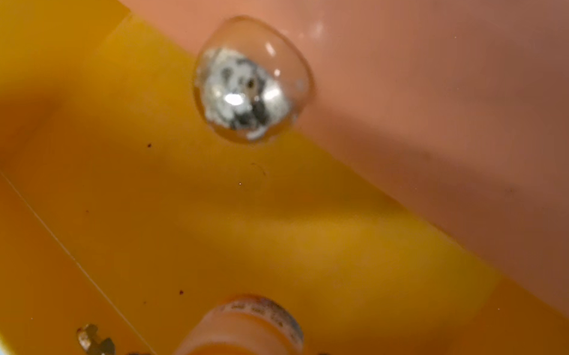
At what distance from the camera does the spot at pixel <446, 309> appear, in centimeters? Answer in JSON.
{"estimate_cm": 18.2}
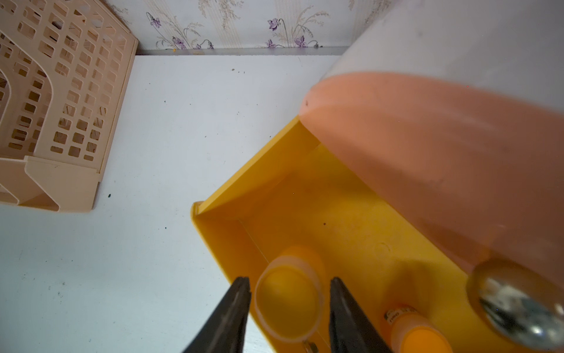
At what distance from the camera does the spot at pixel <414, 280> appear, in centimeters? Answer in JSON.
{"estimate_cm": 16.6}
